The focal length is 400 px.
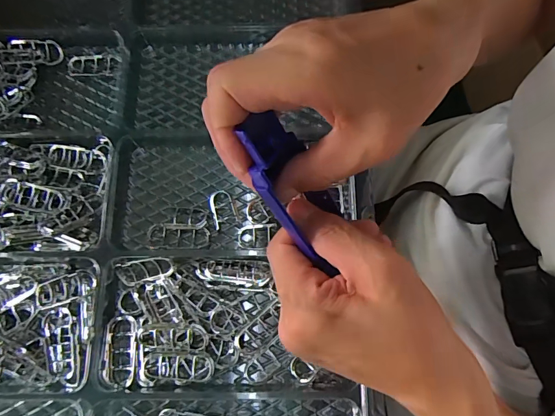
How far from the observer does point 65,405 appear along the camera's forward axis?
30.6cm

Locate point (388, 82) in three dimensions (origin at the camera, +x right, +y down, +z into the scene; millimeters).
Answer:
(51, -58, 183)

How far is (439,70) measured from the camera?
0.631 ft

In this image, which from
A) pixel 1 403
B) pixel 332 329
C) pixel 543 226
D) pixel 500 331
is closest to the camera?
pixel 332 329

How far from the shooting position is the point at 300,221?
0.736ft

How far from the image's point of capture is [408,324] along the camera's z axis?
0.20 meters

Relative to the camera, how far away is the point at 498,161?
0.32 meters

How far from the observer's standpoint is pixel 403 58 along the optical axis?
0.18 meters

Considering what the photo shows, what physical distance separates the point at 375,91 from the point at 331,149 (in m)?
0.03

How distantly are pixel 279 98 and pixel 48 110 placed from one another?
0.968ft

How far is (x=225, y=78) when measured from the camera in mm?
180

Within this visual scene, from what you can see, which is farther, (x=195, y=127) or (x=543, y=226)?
(x=195, y=127)

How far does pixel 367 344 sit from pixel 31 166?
315mm

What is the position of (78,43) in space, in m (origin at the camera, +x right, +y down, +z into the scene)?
(-0.191, -0.158, 0.390)

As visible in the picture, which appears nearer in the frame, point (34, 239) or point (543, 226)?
point (543, 226)

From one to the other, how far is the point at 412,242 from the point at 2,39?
0.42 meters

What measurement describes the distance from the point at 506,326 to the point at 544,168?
0.378 ft

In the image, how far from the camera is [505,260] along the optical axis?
11.27 inches

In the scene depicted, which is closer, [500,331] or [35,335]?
[500,331]

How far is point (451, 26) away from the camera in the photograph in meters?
0.21

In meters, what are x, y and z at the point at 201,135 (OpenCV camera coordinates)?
(-0.068, -0.065, 0.359)

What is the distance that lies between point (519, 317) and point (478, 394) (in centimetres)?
9.5

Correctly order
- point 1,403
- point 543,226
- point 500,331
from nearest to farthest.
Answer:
1. point 543,226
2. point 500,331
3. point 1,403
